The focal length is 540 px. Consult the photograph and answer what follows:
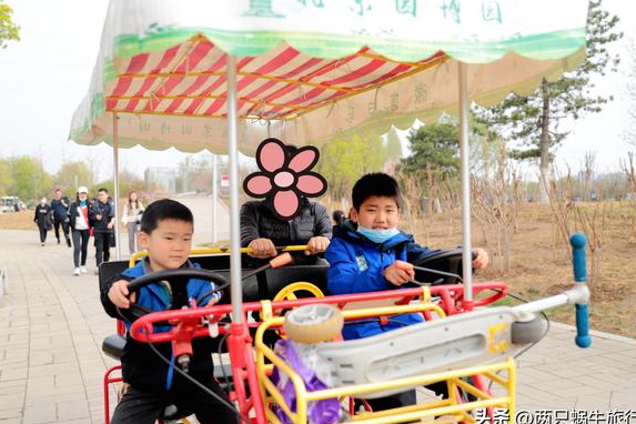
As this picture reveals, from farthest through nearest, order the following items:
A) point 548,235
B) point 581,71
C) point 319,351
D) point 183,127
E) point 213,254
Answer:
1. point 581,71
2. point 548,235
3. point 183,127
4. point 213,254
5. point 319,351

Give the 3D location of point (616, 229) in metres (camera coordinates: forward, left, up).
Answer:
(12.02, -6.60, -0.38)

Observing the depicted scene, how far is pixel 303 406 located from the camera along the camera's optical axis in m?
1.54

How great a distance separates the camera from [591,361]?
479 cm

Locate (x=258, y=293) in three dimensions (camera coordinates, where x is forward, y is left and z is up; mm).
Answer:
(3221, 354, -482)

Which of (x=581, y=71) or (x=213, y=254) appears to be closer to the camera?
(x=213, y=254)

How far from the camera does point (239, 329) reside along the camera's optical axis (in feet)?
6.26

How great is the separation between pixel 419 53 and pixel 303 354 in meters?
1.07

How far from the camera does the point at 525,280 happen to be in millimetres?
8647

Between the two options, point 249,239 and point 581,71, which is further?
point 581,71

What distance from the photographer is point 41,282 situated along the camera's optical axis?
1025cm

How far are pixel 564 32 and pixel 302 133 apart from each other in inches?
115

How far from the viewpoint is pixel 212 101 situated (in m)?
4.07

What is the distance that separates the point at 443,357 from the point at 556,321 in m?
5.28

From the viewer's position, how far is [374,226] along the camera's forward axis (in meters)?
2.72

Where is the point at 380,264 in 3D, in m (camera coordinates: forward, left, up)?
(2.71, -0.31, -0.26)

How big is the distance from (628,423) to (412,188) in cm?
954

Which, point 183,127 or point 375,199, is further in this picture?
point 183,127

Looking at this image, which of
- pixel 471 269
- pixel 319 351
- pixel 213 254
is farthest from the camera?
pixel 213 254

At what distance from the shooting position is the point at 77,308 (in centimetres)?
774

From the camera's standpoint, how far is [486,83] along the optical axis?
306 centimetres

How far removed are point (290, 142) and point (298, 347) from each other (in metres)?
3.35

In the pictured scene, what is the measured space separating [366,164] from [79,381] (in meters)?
24.6
